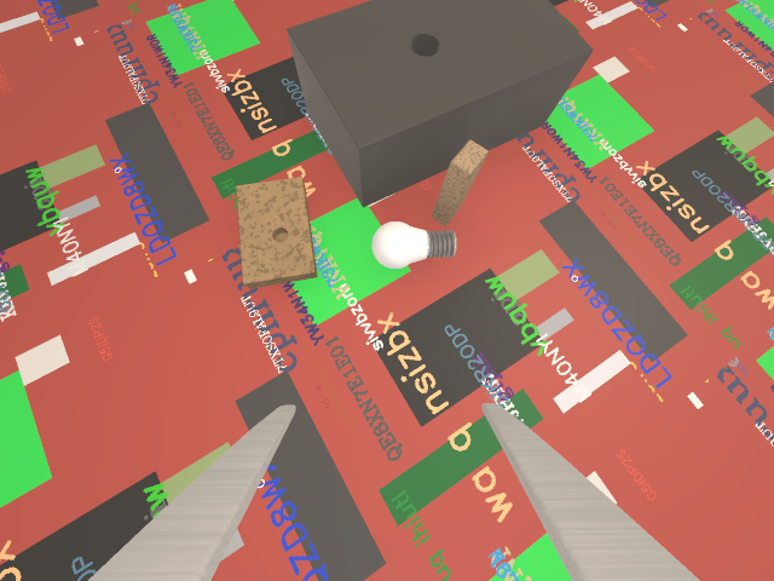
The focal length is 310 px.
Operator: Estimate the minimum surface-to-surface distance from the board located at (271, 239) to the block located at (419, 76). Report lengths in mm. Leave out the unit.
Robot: 27
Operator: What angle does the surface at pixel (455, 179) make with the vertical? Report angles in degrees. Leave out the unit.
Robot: 0
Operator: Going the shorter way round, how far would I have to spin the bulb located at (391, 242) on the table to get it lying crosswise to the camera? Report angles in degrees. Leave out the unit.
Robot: 2
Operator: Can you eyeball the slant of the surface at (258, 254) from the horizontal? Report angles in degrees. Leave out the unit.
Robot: 0
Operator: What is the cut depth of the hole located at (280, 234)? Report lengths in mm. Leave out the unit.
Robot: 7
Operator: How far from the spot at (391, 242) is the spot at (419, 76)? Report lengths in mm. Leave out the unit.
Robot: 90
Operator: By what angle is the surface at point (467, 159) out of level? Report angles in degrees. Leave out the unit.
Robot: 0
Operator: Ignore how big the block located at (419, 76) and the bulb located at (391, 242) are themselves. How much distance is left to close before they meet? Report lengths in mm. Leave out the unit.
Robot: 25
